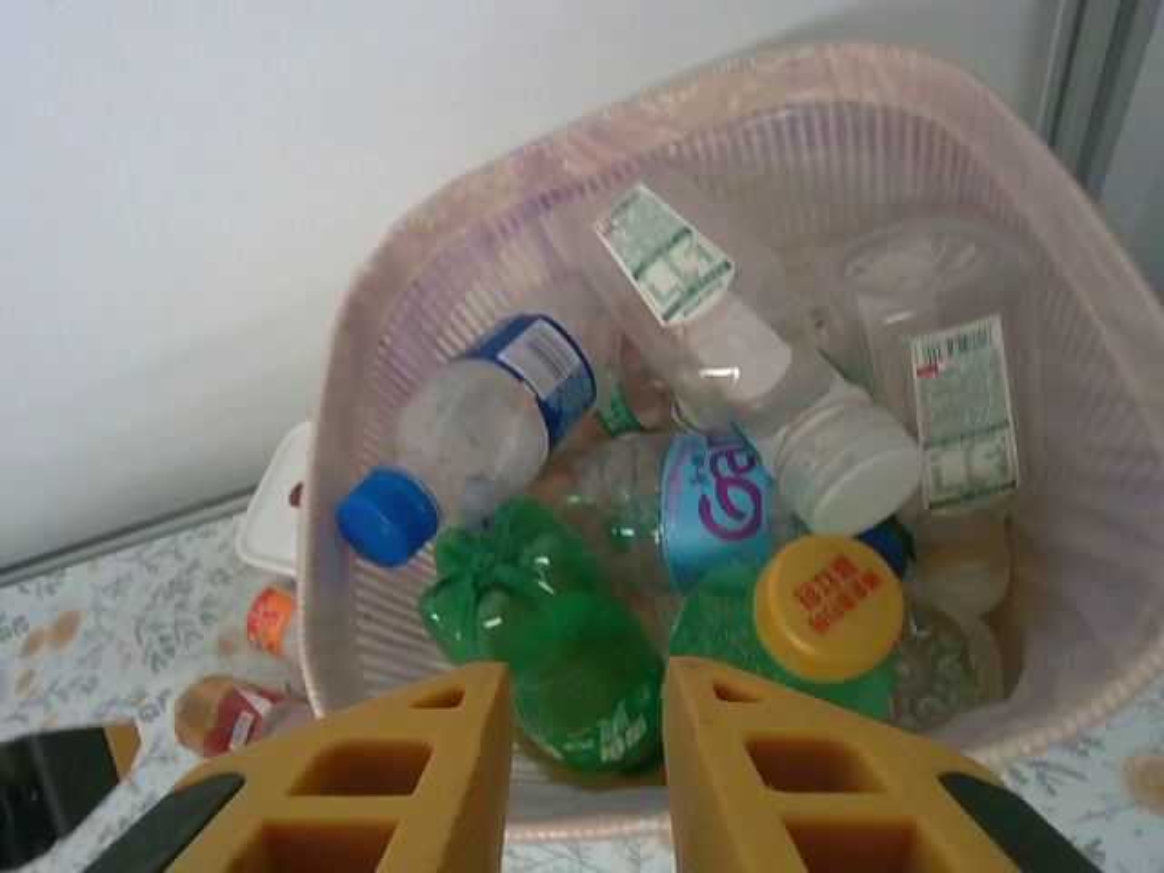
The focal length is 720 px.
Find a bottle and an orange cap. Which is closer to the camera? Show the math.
Bottle: pixel (475, 435), depth ≈ 25.8 cm
Orange cap: pixel (830, 604), depth ≈ 15.4 cm
Compare the depths: 15.4 < 25.8
Answer: orange cap
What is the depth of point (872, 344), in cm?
24.1
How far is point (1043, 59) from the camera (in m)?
0.409
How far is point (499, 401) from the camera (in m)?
0.263
